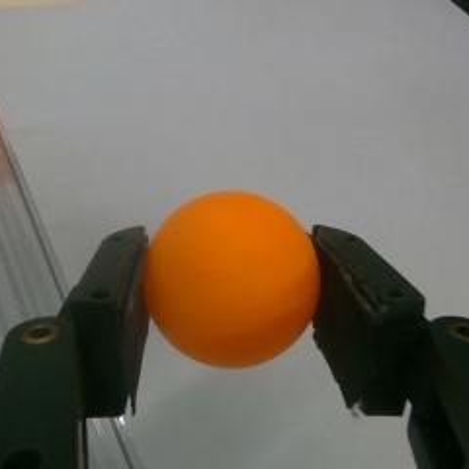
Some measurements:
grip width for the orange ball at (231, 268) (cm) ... 3.4
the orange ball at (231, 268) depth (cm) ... 7.1
